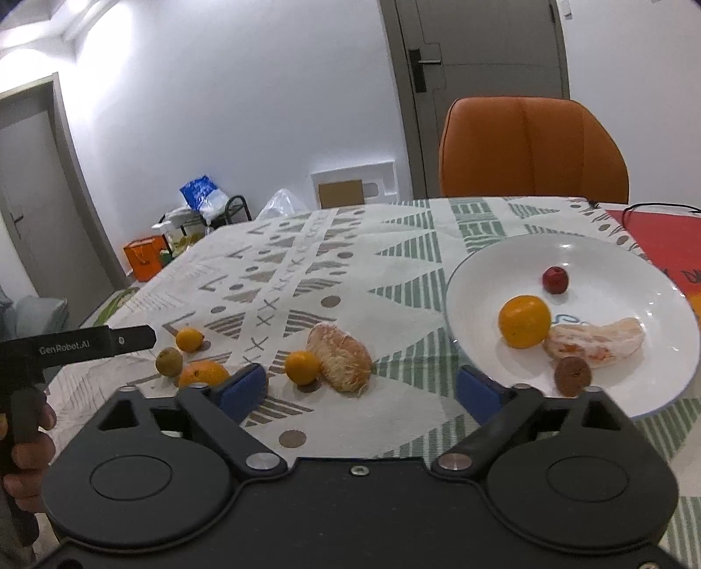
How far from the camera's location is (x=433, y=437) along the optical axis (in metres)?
0.177

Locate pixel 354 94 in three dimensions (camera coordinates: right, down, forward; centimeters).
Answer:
(-2.7, -97.8, 144.3)

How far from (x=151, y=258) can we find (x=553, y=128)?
8.352ft

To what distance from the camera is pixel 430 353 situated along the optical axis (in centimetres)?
23.3

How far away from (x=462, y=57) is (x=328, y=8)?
2.332 feet

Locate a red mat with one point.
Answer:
(649, 227)

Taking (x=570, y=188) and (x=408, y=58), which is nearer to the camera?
(x=570, y=188)

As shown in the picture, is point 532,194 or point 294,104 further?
point 294,104

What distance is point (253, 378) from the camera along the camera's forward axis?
0.118m

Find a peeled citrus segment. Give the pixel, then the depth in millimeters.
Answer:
(339,357), 232 millimeters

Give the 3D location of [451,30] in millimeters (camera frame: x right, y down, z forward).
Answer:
(437, -1236, 1154)

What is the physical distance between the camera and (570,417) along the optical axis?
6.6 centimetres

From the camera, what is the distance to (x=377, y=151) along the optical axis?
5.232 ft

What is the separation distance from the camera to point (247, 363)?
0.869 feet

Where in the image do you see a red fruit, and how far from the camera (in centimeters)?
[556,279], 24.6 centimeters

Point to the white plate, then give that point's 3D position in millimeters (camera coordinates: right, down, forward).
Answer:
(614, 271), at (229, -16, 229)

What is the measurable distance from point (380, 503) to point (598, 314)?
261mm

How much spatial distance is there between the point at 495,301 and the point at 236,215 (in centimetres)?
191.2

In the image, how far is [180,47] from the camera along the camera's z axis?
52.90 inches

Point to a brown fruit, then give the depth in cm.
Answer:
[573, 369], 16.7 cm

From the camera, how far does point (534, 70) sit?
1165 millimetres

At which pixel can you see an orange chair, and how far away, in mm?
(533, 148), 637 mm

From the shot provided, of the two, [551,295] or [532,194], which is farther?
[532,194]
